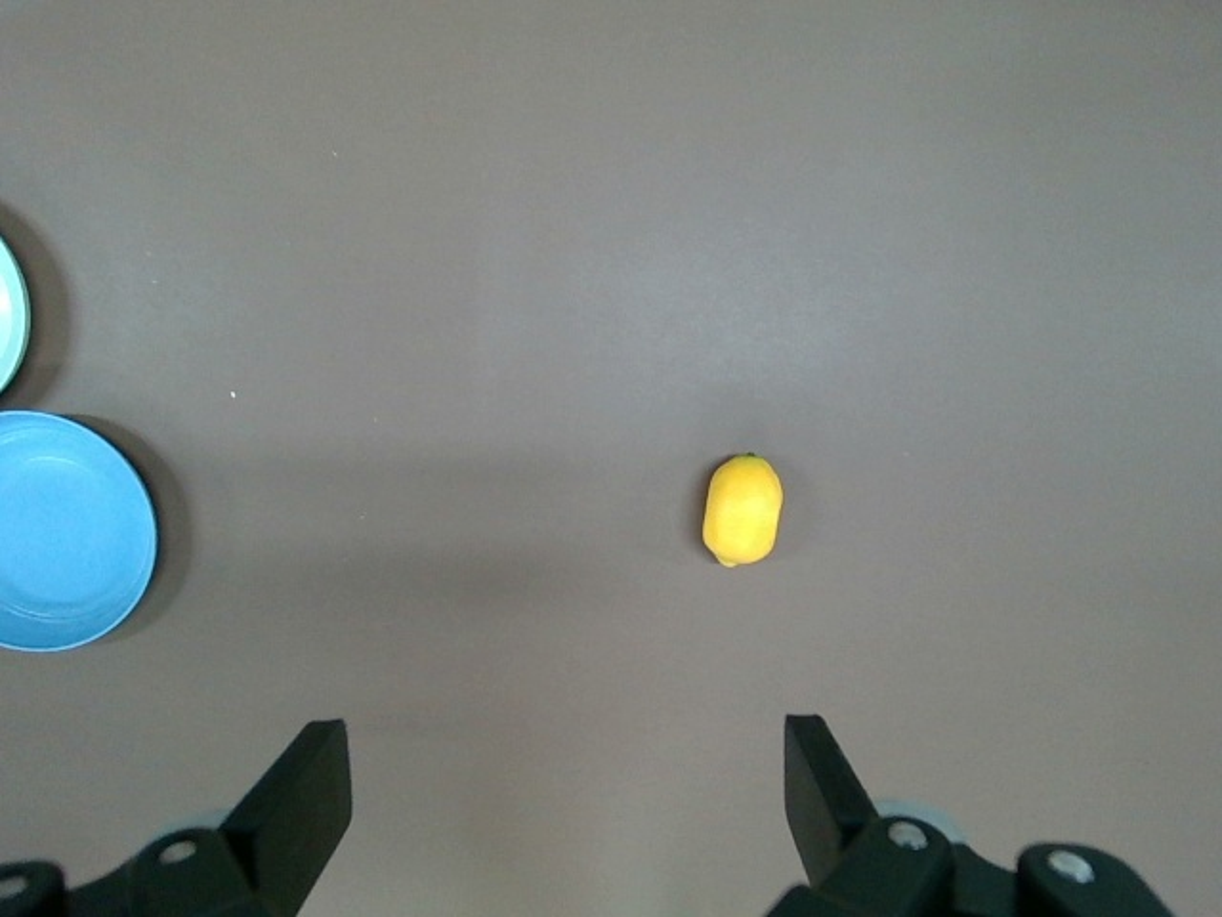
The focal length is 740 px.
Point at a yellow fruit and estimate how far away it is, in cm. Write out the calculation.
Location: (745, 488)
Edge pixels: (734, 563), (752, 456)
Span in pixels = √((752 − 734)² + (563 − 456)²) = 109 px
Physical span ≈ 8.5 cm
Depth = focal length × physical span / span in pixels = 740 × 8.5 / 109 = 57.7 cm
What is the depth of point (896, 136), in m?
0.58
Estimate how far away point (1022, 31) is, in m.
0.58
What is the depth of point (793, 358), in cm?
60.7
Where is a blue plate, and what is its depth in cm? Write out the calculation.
Location: (79, 524)
Edge pixels: (78, 425), (78, 644)
Span in pixels = 644 − 425 = 219 px
Physical span ≈ 18.2 cm
Depth = focal length × physical span / span in pixels = 740 × 18.2 / 219 = 61.5 cm
